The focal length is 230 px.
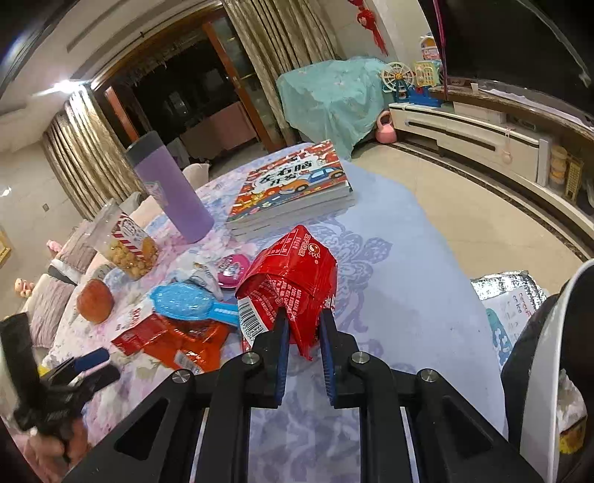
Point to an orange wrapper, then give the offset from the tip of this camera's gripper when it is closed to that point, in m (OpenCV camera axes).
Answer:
[186,346], offset (-0.093, 0.036, 0.025)

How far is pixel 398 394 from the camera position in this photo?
62mm

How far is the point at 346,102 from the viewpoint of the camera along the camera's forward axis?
1.342m

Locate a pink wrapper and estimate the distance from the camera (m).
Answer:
[232, 269], 0.237 m

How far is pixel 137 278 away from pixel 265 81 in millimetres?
2322

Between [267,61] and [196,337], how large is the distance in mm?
2559

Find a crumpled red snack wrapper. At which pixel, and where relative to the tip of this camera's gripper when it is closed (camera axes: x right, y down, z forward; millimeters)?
(293, 275), offset (-5, -26, -11)

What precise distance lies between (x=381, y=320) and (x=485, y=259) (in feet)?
2.595

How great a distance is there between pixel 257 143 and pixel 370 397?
143.46 inches

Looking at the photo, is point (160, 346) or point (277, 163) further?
point (277, 163)

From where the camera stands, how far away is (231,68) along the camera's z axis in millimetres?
1761

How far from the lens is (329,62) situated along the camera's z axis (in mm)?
1577

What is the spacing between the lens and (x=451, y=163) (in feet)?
3.483

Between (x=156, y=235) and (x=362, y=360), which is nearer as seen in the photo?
(x=362, y=360)

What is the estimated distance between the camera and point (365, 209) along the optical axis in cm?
23.9

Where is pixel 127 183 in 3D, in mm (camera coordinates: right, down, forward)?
(-1972, -811, 1939)

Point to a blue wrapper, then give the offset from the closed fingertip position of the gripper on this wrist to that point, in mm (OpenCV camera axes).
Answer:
(186, 305), offset (-95, 4, 37)

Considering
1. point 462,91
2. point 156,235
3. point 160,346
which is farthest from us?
point 462,91

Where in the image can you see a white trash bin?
[549,372]

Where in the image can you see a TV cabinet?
[482,141]

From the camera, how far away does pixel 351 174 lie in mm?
317

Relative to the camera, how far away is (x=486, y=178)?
0.859 meters

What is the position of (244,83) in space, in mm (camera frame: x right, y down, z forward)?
(-640, -1901, 1943)
